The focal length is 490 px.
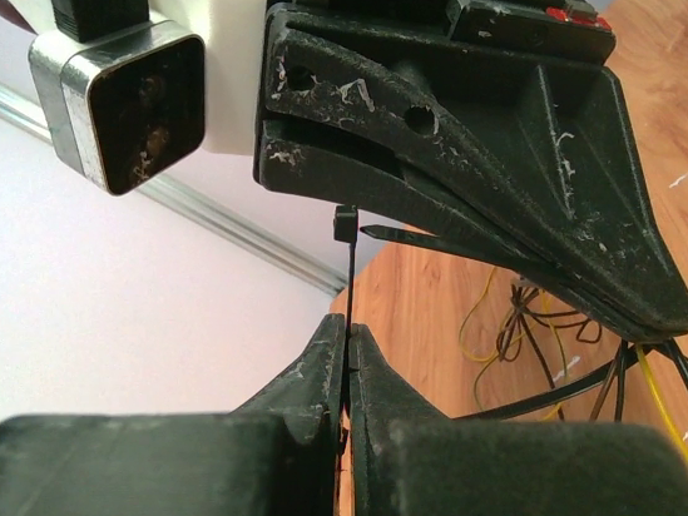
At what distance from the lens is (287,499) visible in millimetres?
39

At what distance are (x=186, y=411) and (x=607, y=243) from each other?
596mm

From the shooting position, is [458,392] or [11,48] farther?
[11,48]

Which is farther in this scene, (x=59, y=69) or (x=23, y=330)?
(x=23, y=330)

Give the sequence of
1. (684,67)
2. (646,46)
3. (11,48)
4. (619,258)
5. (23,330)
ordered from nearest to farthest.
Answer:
(619,258)
(684,67)
(646,46)
(23,330)
(11,48)

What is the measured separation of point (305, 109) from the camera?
131 mm

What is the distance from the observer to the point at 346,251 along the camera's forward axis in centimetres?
86.2

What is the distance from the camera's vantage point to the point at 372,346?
118mm

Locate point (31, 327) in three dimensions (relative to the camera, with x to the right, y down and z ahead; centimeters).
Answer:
(-37.3, 8.3, 58.0)

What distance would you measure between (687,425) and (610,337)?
74 mm

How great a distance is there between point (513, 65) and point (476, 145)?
1.37 inches

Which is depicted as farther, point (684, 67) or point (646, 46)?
point (646, 46)

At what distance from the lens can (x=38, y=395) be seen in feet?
1.76

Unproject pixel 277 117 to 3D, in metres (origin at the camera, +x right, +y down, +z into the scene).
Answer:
(-0.019, -0.041, 0.143)

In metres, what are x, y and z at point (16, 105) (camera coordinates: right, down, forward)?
(-0.504, -0.234, 0.753)

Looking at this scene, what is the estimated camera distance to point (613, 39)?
0.465ft

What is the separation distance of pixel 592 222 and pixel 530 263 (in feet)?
0.06

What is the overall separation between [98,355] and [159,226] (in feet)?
0.83

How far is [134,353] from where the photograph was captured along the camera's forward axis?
0.63 m

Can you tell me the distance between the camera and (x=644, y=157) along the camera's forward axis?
13.79 inches

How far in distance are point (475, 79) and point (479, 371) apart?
0.989ft

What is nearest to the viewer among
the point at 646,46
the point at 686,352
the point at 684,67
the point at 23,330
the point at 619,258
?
the point at 619,258

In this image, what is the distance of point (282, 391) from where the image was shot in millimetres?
88
